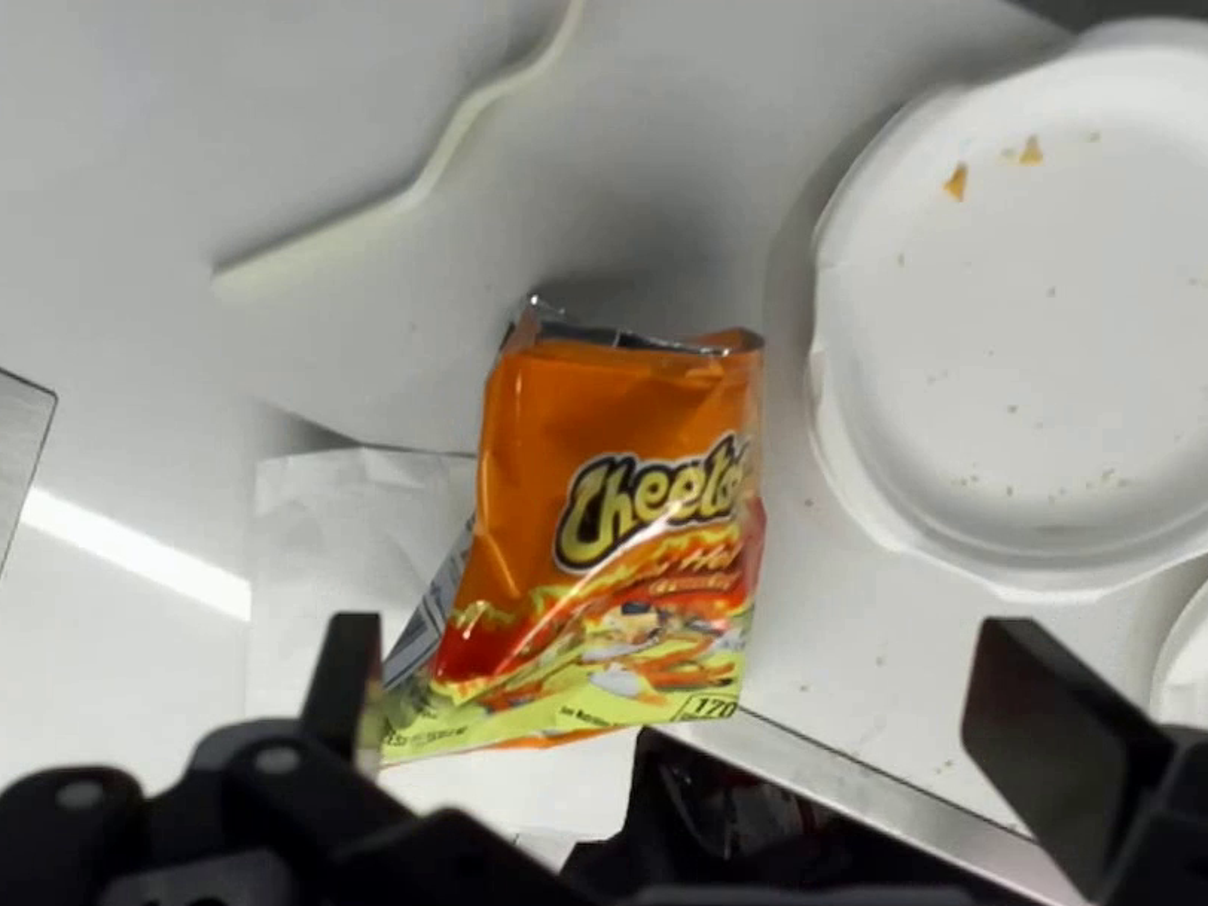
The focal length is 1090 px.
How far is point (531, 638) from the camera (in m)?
0.258
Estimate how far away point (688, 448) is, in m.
0.237
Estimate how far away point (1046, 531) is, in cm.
30.8
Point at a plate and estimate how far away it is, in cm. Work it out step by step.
Pixel: (1097, 344)
Edge pixels: (1006, 76), (1192, 555)
Size in the image = √((1192 - 1006)² + (555 - 76)²) = 514 px
True size ≈ 13.7 cm
Distance from the camera = focal length · true size / size in the image = 1090 · 13.7 / 514 = 29.1 cm
